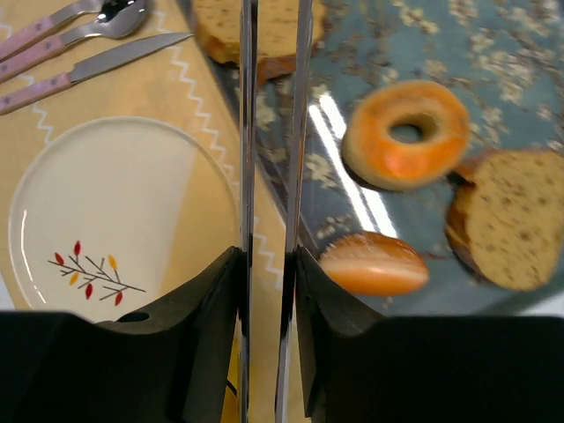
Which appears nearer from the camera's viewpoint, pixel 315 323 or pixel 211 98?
pixel 315 323

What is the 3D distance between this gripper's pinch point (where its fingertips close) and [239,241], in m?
0.15

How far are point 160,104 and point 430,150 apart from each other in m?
0.23

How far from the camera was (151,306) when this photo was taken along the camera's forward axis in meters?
0.08

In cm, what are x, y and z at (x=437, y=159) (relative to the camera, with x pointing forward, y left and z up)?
(26.0, -11.7, 4.3)

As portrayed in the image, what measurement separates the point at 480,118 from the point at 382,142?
0.347ft

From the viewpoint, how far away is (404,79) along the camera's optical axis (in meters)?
0.30

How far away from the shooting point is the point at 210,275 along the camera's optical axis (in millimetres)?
107

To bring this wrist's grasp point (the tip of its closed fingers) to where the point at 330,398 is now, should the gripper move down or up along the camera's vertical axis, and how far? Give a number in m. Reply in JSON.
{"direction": "down", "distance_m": 0.017}

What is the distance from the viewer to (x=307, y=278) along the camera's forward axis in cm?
10.5

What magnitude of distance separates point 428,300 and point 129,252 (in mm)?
264

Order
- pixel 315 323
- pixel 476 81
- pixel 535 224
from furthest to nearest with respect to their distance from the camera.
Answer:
pixel 476 81 → pixel 535 224 → pixel 315 323

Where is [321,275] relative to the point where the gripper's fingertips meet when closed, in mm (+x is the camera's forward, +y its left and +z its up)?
(-41, -19, -2)

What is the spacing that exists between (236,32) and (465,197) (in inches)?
8.95

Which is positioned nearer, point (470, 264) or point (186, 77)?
point (470, 264)

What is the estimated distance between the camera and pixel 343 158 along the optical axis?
30.2 cm

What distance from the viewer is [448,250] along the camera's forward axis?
29.7 centimetres

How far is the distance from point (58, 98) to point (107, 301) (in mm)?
192

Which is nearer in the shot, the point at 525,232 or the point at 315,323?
the point at 315,323

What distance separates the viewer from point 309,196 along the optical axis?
11.94 inches

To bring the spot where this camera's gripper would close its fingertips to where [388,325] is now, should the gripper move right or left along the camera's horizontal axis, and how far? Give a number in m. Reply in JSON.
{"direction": "right", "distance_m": 0.017}

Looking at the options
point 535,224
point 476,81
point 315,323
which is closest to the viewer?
point 315,323

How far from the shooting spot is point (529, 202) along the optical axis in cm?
27.1

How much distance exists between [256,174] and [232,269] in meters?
0.20

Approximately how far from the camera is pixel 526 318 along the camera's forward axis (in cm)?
3.4

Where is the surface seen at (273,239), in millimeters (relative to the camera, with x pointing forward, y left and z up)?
(304, 8, -20)

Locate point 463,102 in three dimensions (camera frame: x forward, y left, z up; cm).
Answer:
(29.7, -15.8, 9.9)
